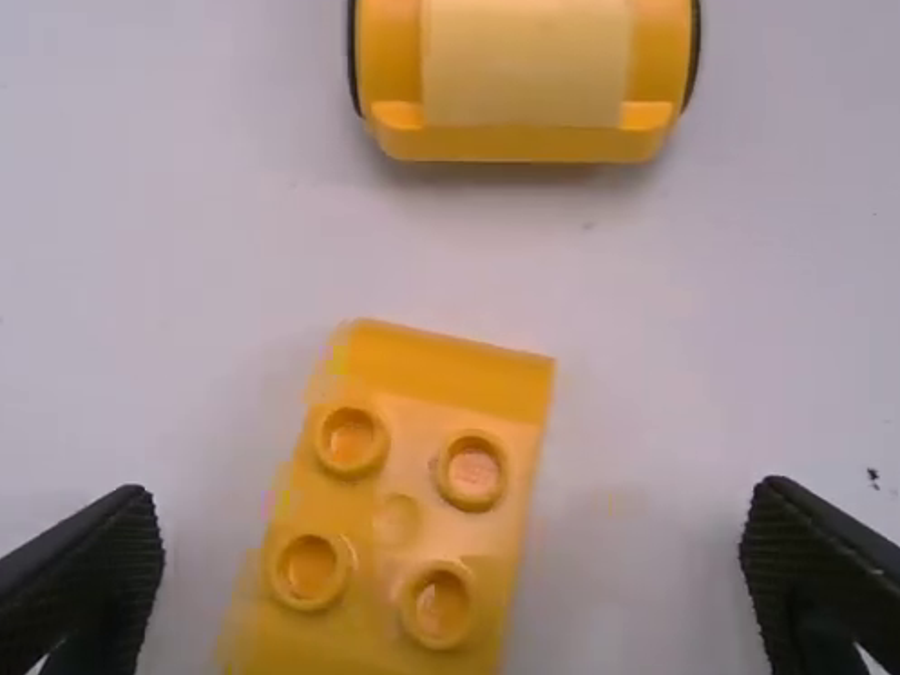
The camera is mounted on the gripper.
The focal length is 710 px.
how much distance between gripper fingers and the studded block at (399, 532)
0.5 in
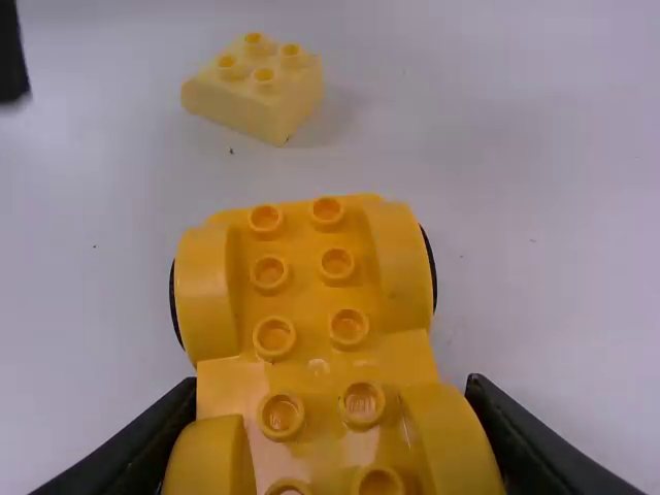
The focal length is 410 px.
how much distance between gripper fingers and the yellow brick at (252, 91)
4.3 in
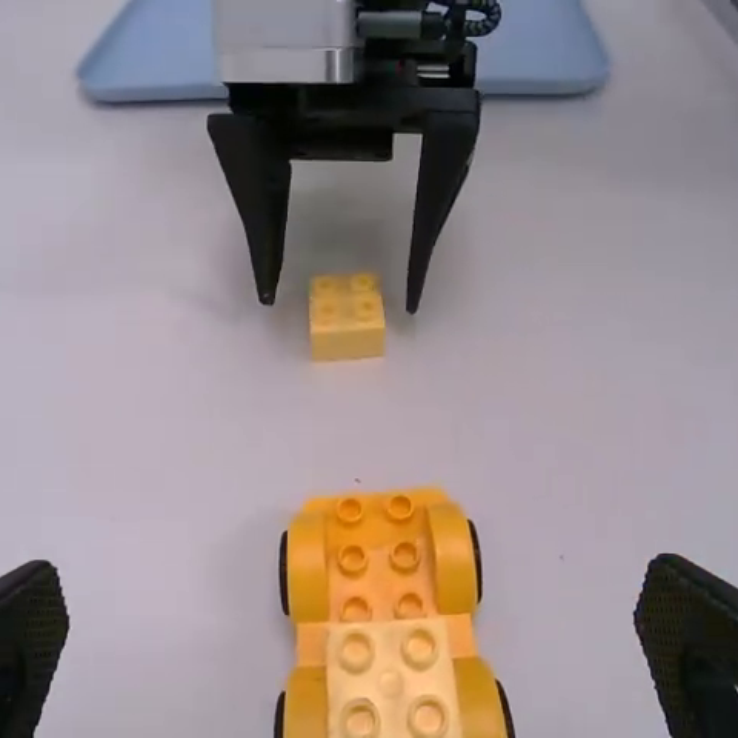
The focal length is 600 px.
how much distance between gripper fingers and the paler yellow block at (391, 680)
2.7 in
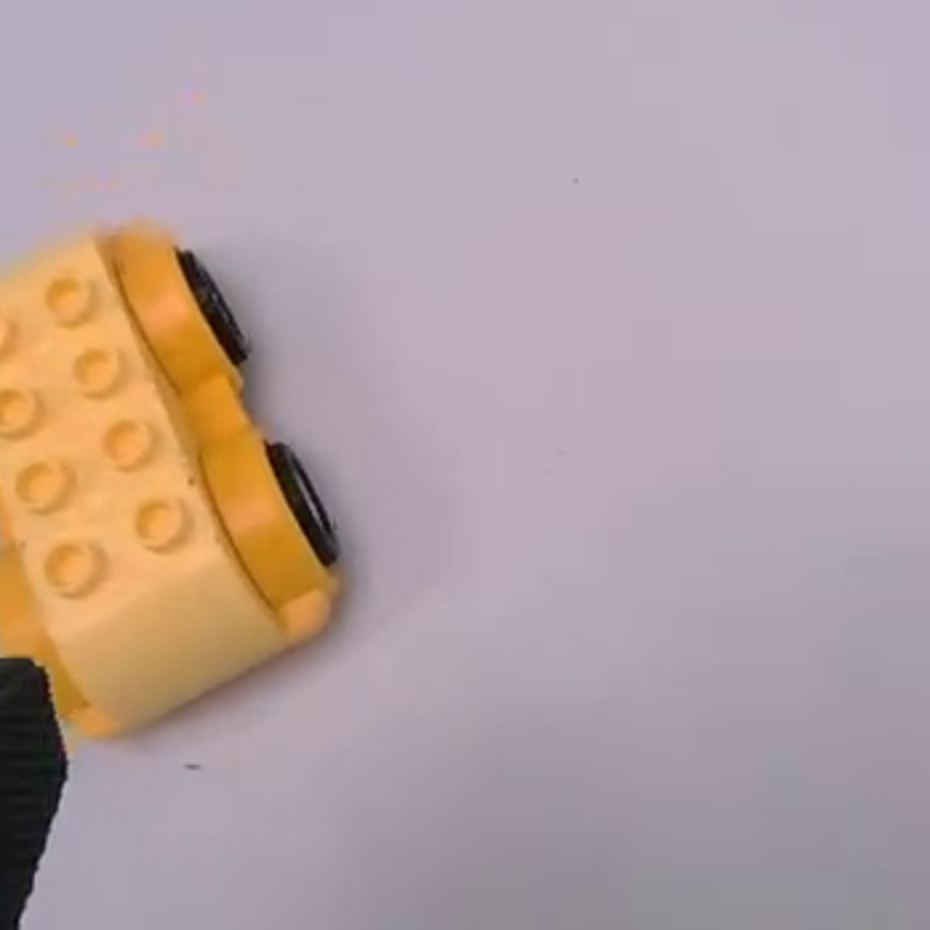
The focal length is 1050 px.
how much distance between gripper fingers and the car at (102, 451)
4.6 in
